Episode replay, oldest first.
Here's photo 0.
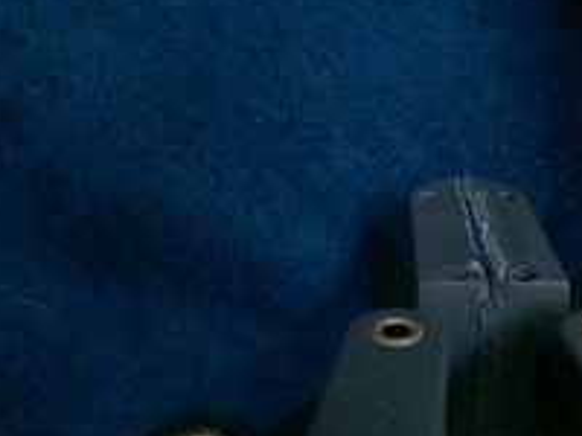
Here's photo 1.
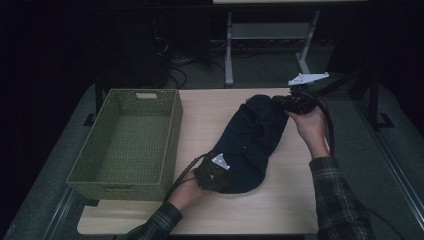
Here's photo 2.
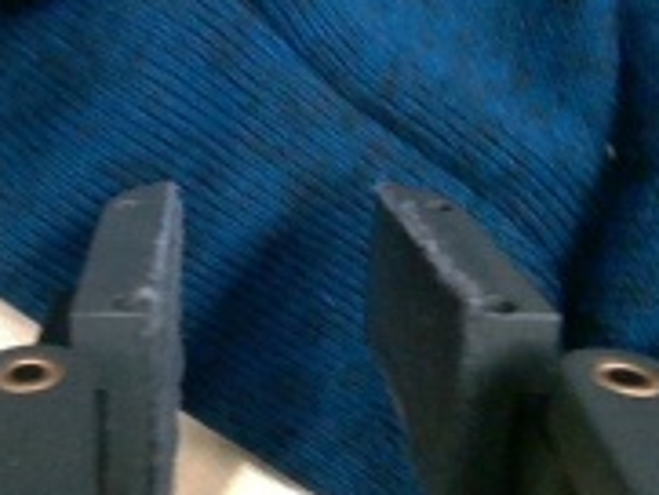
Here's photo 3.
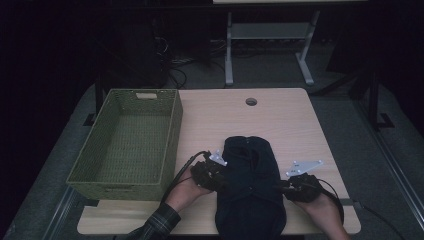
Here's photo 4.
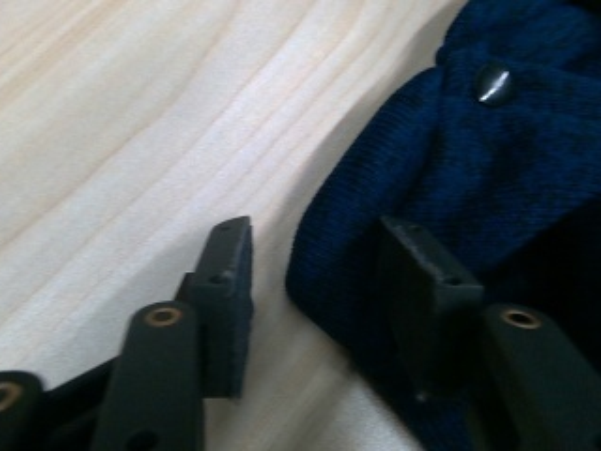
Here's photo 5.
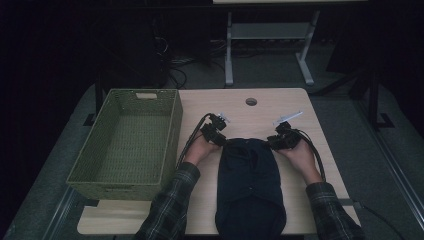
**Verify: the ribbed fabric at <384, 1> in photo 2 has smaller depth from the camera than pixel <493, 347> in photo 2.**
No

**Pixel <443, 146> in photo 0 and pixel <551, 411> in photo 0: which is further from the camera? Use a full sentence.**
As for pixel <443, 146> in photo 0 and pixel <551, 411> in photo 0, the farther away is pixel <443, 146> in photo 0.

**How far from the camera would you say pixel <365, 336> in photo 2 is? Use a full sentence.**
From where the picture was taken, pixel <365, 336> in photo 2 is about 10.7 cm away.

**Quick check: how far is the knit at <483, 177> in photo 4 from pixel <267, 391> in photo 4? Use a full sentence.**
As the crow flies, the knit at <483, 177> in photo 4 to pixel <267, 391> in photo 4 is 7.5 cm.

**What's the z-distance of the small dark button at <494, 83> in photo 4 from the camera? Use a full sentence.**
The small dark button at <494, 83> in photo 4 lies at roughly 10.0 cm from the camera.

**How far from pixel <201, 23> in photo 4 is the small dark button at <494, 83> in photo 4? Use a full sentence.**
The straight-line distance between the small dark button at <494, 83> in photo 4 and pixel <201, 23> in photo 4 is 9.1 cm.

